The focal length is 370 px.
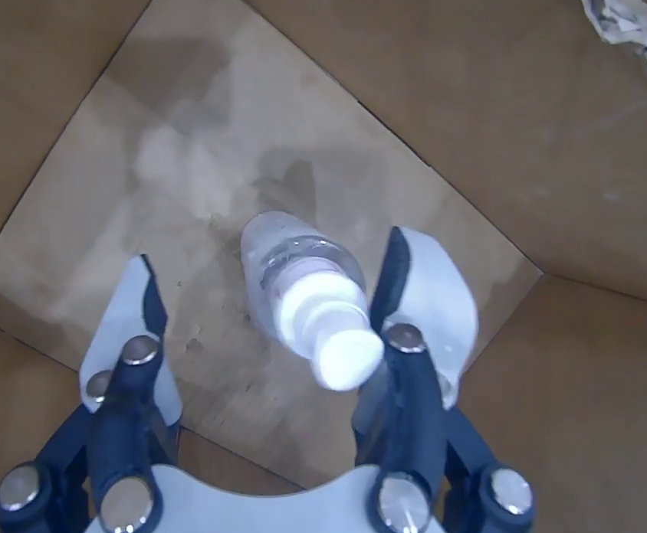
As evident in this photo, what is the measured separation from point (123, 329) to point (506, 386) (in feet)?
0.781

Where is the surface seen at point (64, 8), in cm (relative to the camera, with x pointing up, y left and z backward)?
(8.5, 8.6, -10.4)

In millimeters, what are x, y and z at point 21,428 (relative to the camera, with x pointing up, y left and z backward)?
(-74, 135, -156)

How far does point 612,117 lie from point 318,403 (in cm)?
21.5

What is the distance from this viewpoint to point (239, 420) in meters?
0.239

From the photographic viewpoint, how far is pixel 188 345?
218 millimetres

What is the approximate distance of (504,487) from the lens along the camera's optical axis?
82 millimetres

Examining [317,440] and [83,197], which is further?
[317,440]

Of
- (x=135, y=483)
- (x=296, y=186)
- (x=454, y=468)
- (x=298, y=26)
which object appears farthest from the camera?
(x=296, y=186)

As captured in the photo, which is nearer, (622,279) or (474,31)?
(474,31)

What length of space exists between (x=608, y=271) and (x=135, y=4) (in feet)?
0.855

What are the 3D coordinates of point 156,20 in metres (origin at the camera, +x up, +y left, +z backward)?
(0.122, 0.083, -0.165)

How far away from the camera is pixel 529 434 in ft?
0.735

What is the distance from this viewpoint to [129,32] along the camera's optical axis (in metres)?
0.160

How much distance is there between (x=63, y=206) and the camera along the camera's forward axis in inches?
7.05

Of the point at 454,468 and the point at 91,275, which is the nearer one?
the point at 454,468

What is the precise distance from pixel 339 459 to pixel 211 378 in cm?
10.8

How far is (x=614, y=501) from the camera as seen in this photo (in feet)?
0.578

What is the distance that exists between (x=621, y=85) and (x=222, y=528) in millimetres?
128

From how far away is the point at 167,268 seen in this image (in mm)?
203

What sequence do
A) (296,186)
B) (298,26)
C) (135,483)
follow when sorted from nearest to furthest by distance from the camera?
(135,483) < (298,26) < (296,186)

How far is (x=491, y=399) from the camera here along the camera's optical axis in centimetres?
25.5

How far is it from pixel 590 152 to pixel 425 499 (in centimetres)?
11.5
